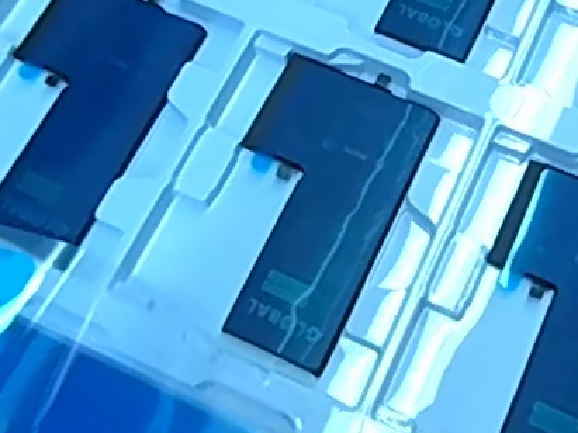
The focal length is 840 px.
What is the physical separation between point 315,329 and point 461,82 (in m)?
0.110

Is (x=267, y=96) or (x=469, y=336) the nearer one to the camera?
(x=469, y=336)

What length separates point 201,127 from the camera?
12.85 inches

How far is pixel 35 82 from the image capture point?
345 mm

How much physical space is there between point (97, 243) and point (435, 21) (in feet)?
0.514

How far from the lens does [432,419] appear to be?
28.9cm

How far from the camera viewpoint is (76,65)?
0.346 m

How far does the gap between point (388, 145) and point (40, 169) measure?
13.3 cm

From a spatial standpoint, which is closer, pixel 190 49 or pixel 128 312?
pixel 128 312

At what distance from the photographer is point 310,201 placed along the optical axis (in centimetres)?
31.8

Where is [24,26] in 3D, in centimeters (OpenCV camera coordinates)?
(-10.7, -7.8, 35.2)

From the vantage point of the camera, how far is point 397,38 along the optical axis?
334 mm

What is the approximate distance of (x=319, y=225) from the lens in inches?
12.37

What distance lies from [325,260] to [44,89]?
13.3 centimetres

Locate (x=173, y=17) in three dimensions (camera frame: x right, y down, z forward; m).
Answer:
(-0.047, -0.082, 0.347)

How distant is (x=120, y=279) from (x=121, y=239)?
15 millimetres

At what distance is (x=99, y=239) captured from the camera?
0.320 meters

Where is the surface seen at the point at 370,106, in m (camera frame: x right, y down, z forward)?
(0.032, -0.043, 0.326)

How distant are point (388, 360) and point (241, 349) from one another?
52 millimetres

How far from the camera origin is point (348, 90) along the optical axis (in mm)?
330

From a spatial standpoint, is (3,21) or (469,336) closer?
(469,336)
